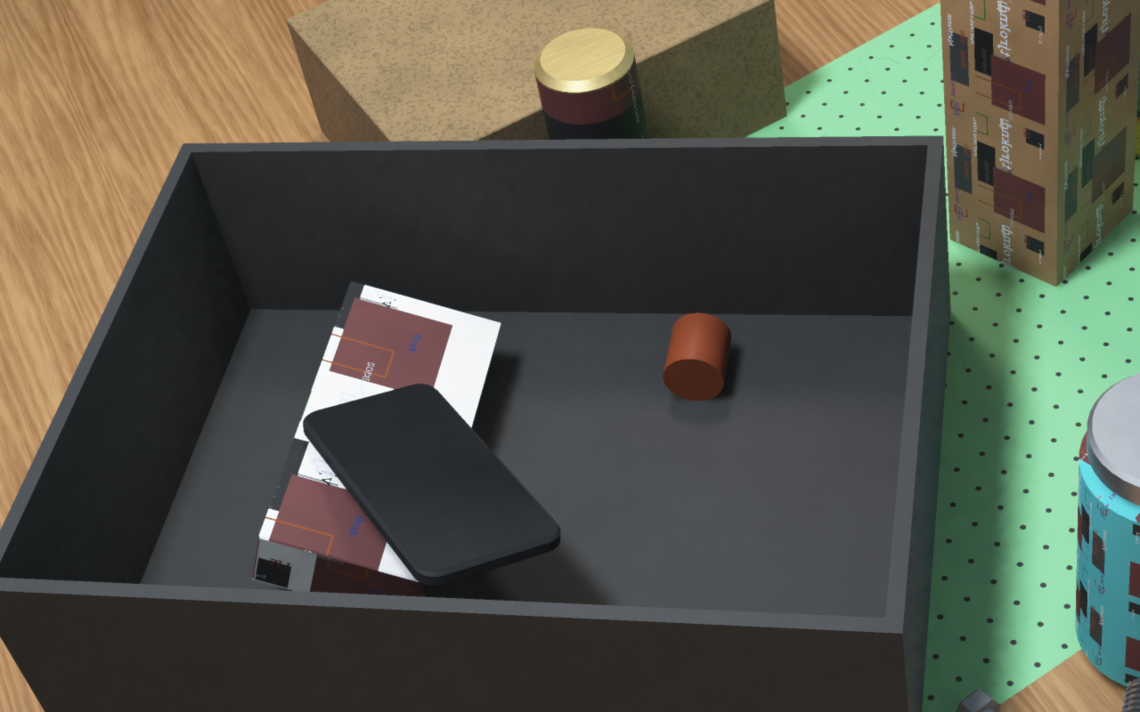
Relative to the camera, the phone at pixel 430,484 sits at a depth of 94.4cm.
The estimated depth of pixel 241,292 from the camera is 114.8cm.
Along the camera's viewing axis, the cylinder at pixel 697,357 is 103.3cm out.
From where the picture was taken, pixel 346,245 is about 110.9cm away.
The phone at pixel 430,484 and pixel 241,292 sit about 25.6cm from each other.
